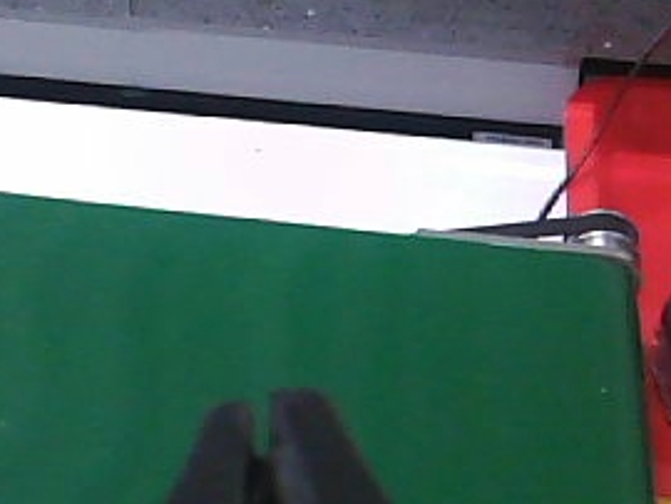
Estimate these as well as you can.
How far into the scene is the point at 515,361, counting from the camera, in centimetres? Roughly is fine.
40 centimetres.
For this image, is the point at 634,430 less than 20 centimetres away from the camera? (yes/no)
No.
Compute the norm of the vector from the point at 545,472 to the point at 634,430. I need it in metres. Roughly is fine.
0.03 metres.
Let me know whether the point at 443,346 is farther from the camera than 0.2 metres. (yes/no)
Yes.
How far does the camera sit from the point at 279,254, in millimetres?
440 millimetres.
